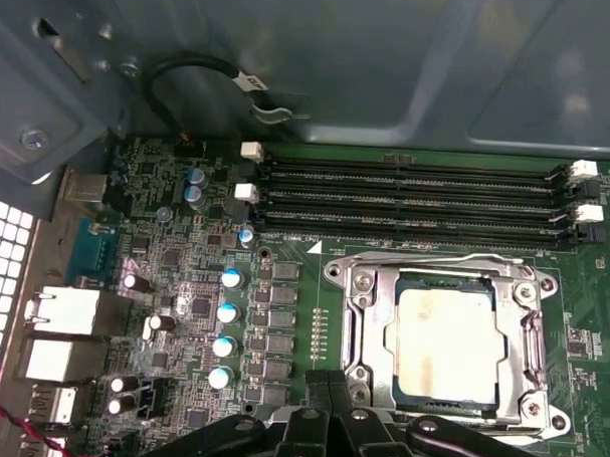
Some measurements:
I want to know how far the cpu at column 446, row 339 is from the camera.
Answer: approximately 163 millimetres
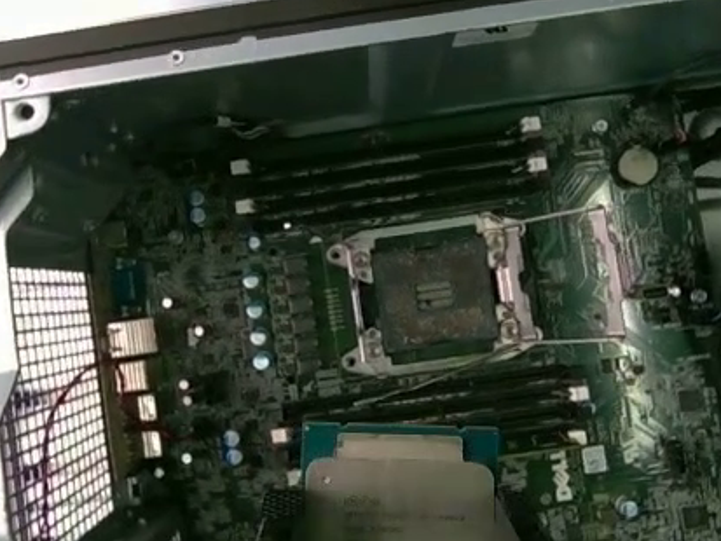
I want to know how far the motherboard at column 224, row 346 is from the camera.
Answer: approximately 359 millimetres
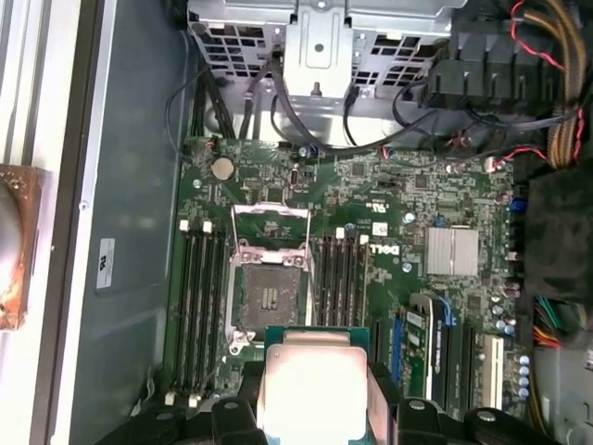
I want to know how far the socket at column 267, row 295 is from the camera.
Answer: approximately 324 millimetres
